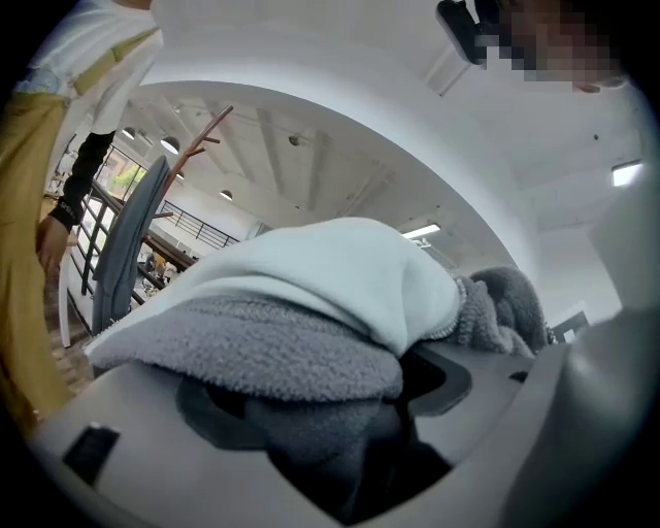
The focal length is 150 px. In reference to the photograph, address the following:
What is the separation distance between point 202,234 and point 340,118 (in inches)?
279.32

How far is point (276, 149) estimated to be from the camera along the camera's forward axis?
332.7 centimetres

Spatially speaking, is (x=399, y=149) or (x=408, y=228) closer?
(x=399, y=149)

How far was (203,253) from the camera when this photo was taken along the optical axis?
18.000 ft

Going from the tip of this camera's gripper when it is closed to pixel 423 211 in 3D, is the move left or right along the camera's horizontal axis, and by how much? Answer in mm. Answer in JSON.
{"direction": "right", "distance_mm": 2040}

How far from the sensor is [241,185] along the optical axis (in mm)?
5590

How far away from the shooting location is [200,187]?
197.13 inches

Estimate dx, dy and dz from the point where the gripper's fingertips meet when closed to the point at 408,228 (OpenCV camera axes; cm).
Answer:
(207.8, -89.6, 363.1)

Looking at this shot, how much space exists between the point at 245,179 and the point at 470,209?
7125mm

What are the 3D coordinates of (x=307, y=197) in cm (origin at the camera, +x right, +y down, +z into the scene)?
(-74.6, -226.7, 530.5)

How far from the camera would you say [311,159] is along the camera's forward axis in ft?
10.509

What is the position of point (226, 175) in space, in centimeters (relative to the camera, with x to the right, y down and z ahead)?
(-419.3, -348.9, 523.7)

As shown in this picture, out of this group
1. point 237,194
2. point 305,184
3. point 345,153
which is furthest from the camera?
point 237,194

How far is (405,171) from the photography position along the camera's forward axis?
96.6 centimetres

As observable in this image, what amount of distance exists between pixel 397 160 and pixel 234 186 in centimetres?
677.3

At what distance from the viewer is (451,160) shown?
0.841 metres

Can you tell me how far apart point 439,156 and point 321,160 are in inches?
114.36

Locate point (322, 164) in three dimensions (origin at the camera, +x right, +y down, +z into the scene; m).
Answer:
(-0.148, -2.232, 3.262)

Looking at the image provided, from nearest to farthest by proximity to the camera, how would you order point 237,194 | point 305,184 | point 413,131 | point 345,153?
point 413,131 < point 345,153 < point 305,184 < point 237,194

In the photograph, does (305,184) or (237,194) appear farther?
(237,194)

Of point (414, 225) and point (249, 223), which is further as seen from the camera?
point (249, 223)

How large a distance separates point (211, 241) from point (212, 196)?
1.935 metres

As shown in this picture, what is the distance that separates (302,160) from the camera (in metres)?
3.415

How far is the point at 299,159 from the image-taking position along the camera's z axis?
11.242 feet

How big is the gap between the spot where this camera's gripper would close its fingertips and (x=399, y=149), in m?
1.127

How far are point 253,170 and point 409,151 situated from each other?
5.867 m
